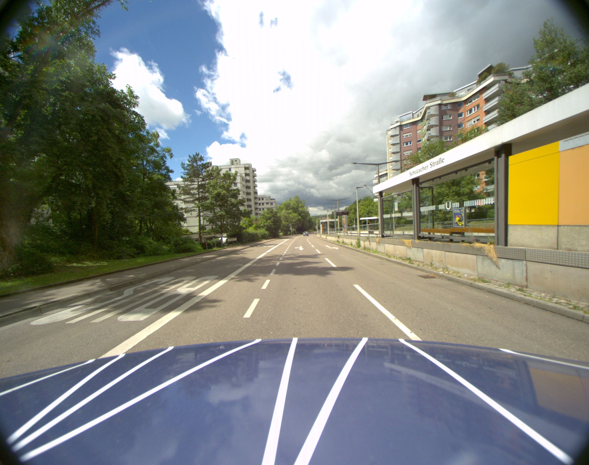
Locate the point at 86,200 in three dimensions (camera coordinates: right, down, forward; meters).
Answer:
(-9.39, -1.55, 9.27)

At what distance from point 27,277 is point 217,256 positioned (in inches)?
329

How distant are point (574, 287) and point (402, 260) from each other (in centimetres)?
595

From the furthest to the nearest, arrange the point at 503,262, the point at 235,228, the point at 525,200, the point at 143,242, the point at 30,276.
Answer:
the point at 235,228, the point at 143,242, the point at 30,276, the point at 503,262, the point at 525,200

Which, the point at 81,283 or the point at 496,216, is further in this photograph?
the point at 81,283

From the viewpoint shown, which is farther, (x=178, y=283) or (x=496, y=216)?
(x=178, y=283)

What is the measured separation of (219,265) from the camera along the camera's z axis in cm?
1132

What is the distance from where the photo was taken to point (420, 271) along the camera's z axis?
742 cm

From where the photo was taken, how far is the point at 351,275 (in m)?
7.67

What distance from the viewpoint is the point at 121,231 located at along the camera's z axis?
51.9 feet

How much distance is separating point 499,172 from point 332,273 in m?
5.54

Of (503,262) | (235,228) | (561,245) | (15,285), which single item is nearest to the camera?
(561,245)

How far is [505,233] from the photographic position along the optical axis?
15.9ft

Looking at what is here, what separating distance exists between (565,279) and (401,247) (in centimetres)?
601

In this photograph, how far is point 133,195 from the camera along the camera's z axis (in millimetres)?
16578

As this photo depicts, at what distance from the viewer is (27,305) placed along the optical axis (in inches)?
198

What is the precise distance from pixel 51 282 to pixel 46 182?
4.04 meters

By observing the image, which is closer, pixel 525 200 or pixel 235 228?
pixel 525 200

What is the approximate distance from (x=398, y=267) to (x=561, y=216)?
5.22m

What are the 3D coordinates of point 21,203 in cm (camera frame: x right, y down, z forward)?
(-1029, -118, 776)

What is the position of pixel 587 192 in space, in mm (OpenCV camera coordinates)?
(4873, -706, 3452)

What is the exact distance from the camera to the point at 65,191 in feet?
30.8

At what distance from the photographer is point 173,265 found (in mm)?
10980
